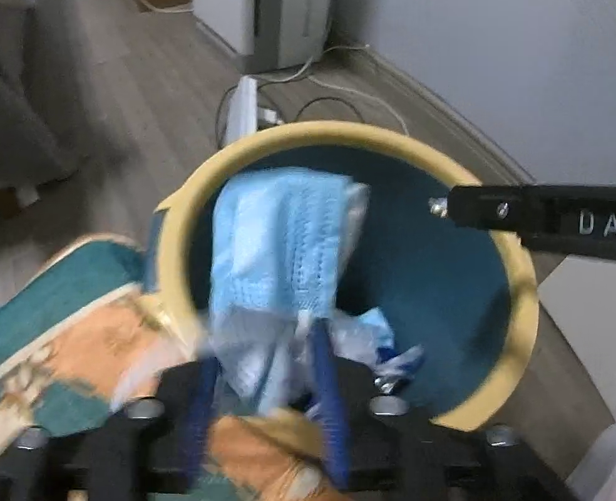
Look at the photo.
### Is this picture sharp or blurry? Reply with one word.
Blurry

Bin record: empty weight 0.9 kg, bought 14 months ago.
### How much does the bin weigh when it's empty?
0.9 kg

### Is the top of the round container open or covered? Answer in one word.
Open

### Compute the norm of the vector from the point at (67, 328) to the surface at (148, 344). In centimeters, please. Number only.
5.5

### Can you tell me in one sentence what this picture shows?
A gripper is over a dark teal bin with a yellow rim, with a light blue face mask and crumpled plastic in view, beside a patterned teal and orange fabric on a grey wood-look floor.

